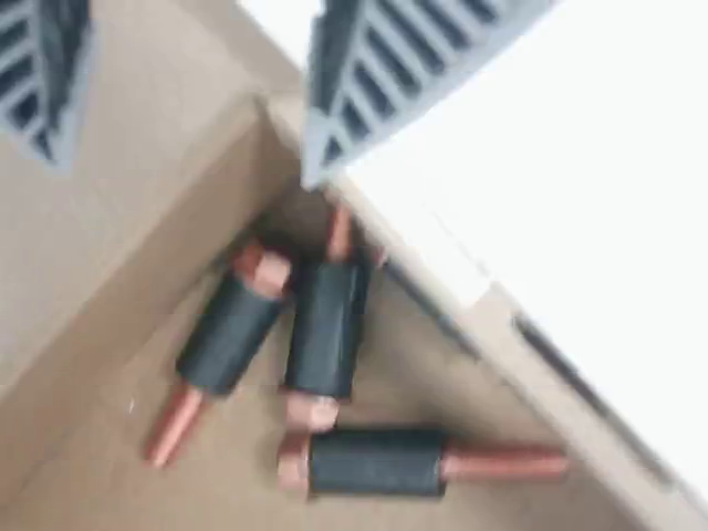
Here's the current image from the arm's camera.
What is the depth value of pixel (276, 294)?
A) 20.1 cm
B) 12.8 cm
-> A) 20.1 cm
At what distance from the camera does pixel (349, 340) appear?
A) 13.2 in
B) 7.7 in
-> B) 7.7 in
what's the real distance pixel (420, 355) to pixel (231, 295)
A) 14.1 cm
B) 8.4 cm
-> B) 8.4 cm
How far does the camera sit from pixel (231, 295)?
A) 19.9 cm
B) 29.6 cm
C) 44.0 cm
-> A) 19.9 cm
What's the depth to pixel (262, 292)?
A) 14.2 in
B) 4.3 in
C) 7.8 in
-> C) 7.8 in
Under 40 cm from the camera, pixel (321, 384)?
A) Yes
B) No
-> A) Yes
